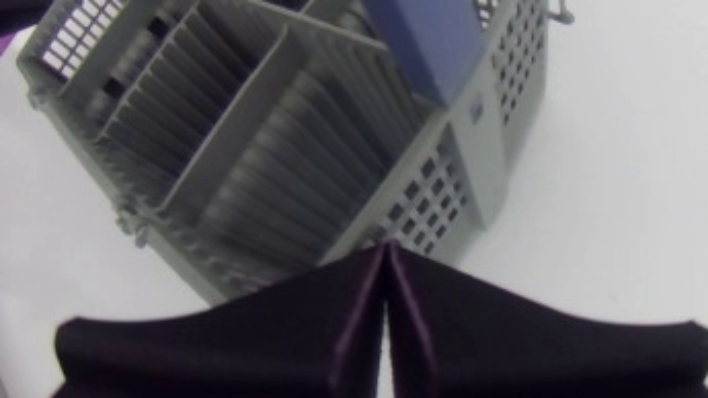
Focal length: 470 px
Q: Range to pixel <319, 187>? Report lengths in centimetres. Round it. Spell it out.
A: Nineteen centimetres.
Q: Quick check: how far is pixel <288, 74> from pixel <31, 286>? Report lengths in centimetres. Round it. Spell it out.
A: Thirty centimetres.
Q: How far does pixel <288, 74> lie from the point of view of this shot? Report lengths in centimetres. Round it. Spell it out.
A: Sixteen centimetres.
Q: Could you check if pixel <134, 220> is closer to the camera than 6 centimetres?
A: No.
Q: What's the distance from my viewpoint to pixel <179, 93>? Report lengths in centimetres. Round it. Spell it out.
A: Nineteen centimetres.
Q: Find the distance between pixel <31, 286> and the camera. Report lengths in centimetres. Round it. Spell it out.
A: Thirty-one centimetres.
